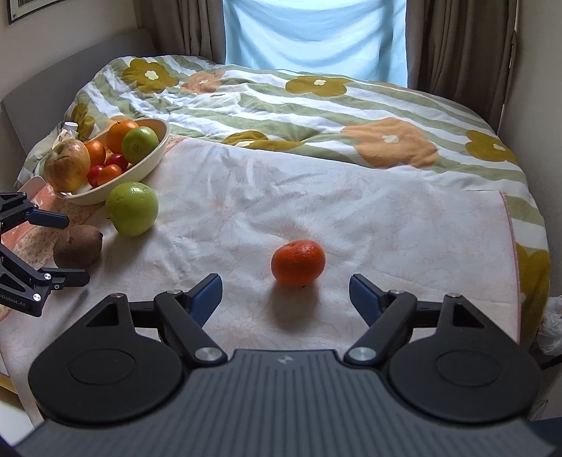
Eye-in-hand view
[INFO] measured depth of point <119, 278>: 20.1 cm
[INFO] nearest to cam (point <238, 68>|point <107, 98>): point <107, 98>
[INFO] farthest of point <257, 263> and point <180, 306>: point <257, 263>
